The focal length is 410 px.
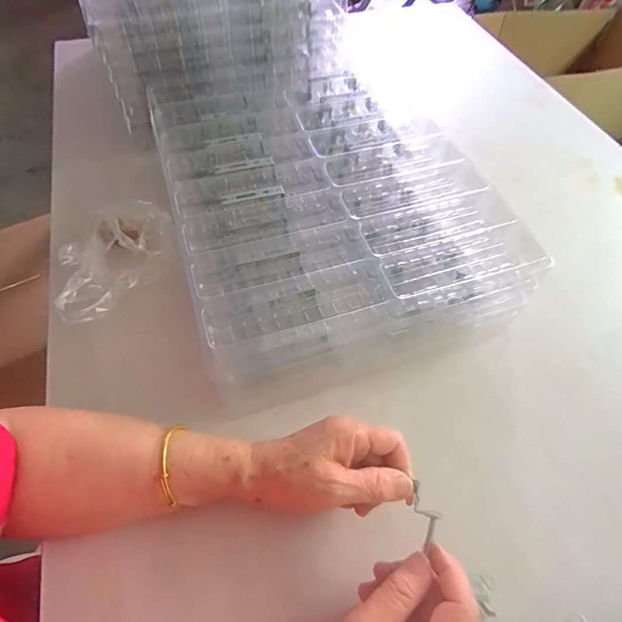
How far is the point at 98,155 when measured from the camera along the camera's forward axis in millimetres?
656

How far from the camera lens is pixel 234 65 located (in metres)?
0.587

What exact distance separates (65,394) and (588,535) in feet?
1.714

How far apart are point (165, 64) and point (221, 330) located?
0.416 meters

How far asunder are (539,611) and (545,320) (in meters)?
0.294

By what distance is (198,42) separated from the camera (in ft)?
1.827

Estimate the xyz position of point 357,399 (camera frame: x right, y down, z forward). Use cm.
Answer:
(4.9, 9.3, 42.7)

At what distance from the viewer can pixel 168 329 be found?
0.479m

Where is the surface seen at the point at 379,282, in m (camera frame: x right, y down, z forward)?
(0.068, -0.028, 0.410)

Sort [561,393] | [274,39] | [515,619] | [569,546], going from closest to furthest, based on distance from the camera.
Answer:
[515,619] < [569,546] < [561,393] < [274,39]

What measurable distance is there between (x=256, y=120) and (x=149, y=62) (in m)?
0.172

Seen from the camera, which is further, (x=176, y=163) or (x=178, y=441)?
(x=176, y=163)

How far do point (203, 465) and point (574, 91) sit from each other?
7.045 ft

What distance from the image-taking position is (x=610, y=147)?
699 millimetres

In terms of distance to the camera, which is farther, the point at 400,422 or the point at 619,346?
the point at 619,346

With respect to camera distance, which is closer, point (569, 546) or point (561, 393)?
point (569, 546)

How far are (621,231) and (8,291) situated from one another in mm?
1080

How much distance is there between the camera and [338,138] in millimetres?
536

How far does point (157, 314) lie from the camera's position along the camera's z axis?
47.6cm

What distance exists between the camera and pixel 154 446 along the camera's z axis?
1.104ft

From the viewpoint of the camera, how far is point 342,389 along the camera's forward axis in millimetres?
430

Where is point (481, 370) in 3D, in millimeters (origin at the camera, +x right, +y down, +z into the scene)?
(187, 65, 449)

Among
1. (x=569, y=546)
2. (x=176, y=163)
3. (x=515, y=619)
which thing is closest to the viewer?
(x=515, y=619)
